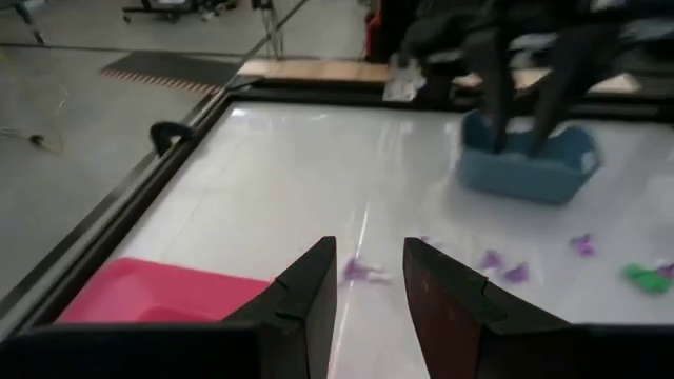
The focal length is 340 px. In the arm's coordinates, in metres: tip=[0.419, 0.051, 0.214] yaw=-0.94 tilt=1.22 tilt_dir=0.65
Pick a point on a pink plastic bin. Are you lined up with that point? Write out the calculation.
Pink plastic bin: at (139, 291)
Spot straight below the gripper: below the image
Gap right in the image ~ -0.206 m
Gap up in the image ~ 0.111 m
Image right, in the arm's axes = (cos(yaw), sin(yaw)) = (cos(-0.94), sin(-0.94)) = (0.590, -0.808)
Image up, in the arm's axes = (-sin(yaw), cos(yaw)) = (0.808, 0.590)
Move = gap right * image right + gap up * image up = -0.206 * (0.590, -0.808) + 0.111 * (0.808, 0.590) = (-0.032, 0.232) m
Target = tip + move = (0.419, 0.051) + (-0.032, 0.232) = (0.387, 0.283) m
Length of the move = sqrt((-0.032)**2 + 0.232**2) = 0.234 m
Lined up (within 0.02 m)? 0.234 >= 0.02, so no
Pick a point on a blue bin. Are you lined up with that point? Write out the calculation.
Blue bin: at (541, 179)
Spot straight below the gripper: below the image
Gap right in the image ~ 0.210 m
Gap up in the image ~ 0.232 m
Image right, in the arm's axes = (cos(yaw), sin(yaw)) = (cos(-0.94), sin(-0.94)) = (0.590, -0.808)
Image up, in the arm's axes = (-sin(yaw), cos(yaw)) = (0.808, 0.590)
Move = gap right * image right + gap up * image up = 0.210 * (0.590, -0.808) + 0.232 * (0.808, 0.590) = (0.311, -0.033) m
Target = tip + move = (0.419, 0.051) + (0.311, -0.033) = (0.730, 0.018) m
Length of the move = sqrt(0.311**2 + (-0.033)**2) = 0.313 m
Lined up (within 0.02 m)? 0.313 >= 0.02, so no
